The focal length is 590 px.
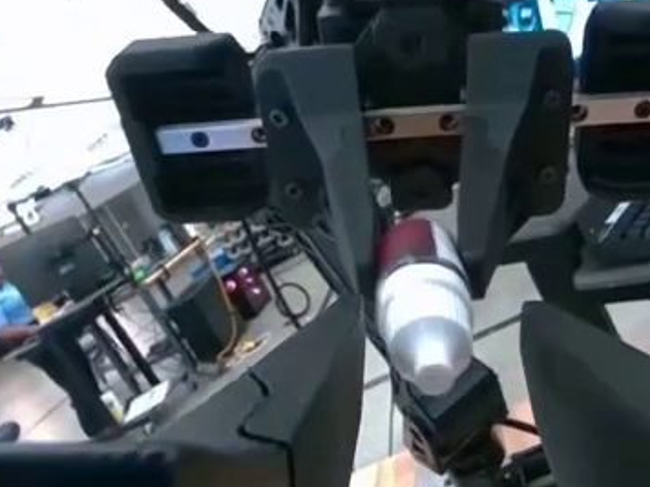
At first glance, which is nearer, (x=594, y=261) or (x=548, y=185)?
(x=548, y=185)

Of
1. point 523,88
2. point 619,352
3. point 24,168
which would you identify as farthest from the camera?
point 24,168

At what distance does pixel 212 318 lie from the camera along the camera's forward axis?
4414 millimetres

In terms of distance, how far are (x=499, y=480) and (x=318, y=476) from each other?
0.500 metres

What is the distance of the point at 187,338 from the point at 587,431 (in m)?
4.422

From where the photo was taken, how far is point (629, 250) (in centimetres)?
65.3

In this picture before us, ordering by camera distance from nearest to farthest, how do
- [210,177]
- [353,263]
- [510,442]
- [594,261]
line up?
[353,263] < [210,177] < [510,442] < [594,261]

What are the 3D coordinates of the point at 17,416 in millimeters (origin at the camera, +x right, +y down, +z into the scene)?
(-2264, 1281, 4697)

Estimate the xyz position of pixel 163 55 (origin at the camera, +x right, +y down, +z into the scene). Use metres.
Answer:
(-0.049, -0.058, 0.185)

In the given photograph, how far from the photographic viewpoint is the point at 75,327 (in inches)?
152.41

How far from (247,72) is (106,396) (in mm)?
4250

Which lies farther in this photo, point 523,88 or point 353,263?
point 523,88

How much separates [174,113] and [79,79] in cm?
425.9

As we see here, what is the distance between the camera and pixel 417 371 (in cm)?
9.6

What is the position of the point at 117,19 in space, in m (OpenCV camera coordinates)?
(-1.313, -1.440, 3.871)

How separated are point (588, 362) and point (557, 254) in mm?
701

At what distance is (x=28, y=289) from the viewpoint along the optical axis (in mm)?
3758

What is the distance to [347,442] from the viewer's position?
0.087 m

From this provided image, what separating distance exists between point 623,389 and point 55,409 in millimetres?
5314

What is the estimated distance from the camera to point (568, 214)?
727mm

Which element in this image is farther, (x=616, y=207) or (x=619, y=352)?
(x=616, y=207)

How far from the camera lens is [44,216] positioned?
4.314 meters

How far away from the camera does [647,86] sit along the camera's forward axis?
17.2cm
